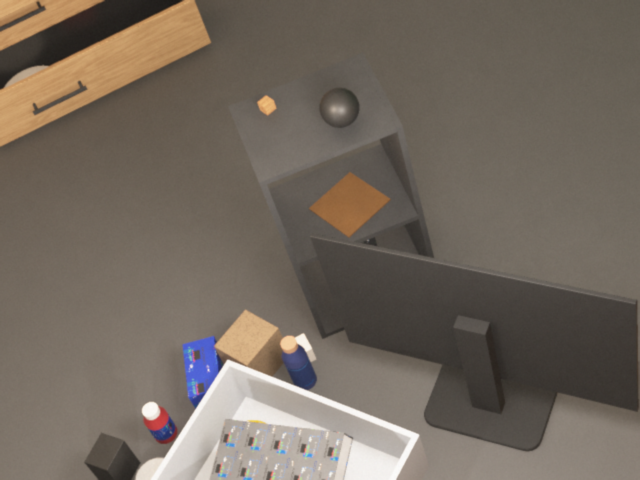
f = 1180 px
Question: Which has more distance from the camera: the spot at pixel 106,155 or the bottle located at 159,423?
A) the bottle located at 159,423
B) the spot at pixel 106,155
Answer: B)

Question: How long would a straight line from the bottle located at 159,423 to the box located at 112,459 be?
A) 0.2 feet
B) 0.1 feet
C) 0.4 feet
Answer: C)

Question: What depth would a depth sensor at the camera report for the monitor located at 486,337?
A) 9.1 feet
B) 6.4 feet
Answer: B)

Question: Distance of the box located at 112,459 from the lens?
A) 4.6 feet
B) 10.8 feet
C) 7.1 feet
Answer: C)

